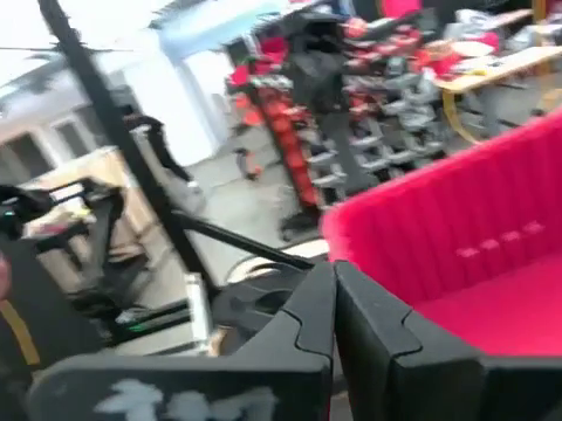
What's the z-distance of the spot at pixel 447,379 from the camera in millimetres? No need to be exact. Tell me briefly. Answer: It's 42 mm away.
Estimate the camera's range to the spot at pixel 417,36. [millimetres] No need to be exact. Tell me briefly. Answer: 2069 mm or so.
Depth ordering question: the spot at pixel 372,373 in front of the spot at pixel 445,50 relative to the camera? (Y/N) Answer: Y.
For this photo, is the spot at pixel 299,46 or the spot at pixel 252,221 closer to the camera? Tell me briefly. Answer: The spot at pixel 299,46 is the nearer one.
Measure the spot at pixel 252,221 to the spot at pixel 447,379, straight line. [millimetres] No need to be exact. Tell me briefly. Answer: I get 3517 mm.
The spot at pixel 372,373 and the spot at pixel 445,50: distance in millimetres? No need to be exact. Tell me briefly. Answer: 2812 mm
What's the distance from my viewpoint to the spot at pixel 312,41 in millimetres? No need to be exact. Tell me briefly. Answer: About 482 mm.
